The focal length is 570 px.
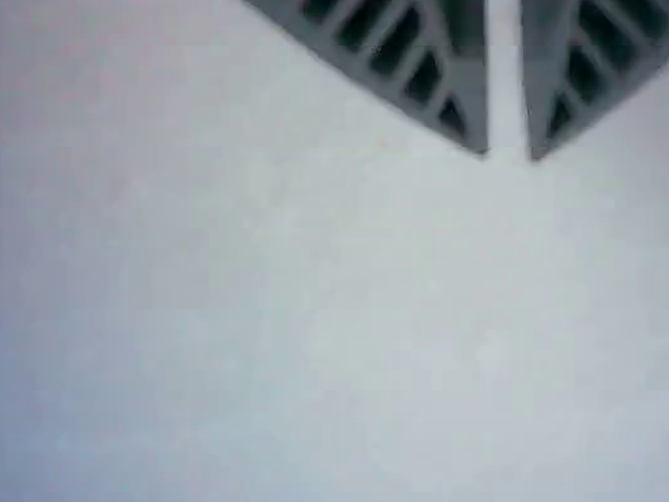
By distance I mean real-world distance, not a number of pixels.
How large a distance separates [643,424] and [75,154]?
0.202 meters

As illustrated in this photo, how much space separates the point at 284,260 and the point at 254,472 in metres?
0.065

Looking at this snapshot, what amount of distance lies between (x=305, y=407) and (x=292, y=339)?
2.1cm

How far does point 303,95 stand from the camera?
0.217m

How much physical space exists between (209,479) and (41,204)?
106mm

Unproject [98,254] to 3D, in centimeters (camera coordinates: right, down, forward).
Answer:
(-7.6, 0.1, 18.4)

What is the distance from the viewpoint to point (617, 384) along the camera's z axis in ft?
0.585

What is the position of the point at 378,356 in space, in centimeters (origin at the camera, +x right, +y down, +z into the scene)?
(1.3, 3.2, 17.6)

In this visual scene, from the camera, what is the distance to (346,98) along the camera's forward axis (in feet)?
0.717

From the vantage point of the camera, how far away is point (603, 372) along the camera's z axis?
0.180m

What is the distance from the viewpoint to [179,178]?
19.8 cm

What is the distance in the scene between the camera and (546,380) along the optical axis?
0.581ft

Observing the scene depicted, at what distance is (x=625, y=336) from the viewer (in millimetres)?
185

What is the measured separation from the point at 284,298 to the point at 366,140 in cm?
6.8

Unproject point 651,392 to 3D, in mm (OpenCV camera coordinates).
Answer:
(96, 43, 178)

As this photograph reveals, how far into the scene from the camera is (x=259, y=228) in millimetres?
192

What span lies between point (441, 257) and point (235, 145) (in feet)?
0.271

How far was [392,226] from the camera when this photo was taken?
0.643 ft
